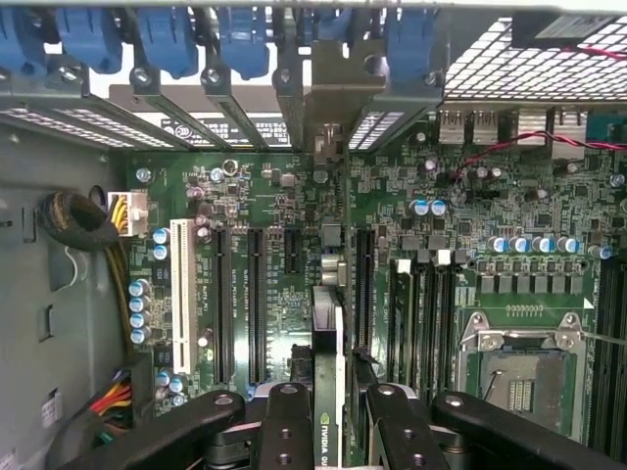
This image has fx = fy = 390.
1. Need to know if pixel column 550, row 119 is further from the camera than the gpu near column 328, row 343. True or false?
True
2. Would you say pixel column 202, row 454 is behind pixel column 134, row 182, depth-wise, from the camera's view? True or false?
False
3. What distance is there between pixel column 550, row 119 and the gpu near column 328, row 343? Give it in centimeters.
That's roughly 15.9 cm.
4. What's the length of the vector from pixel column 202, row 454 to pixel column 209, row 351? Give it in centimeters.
I get 13.6 cm.
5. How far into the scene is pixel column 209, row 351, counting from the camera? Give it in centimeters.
22.3 cm or so.
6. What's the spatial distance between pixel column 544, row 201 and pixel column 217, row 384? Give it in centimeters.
roughly 21.7 cm
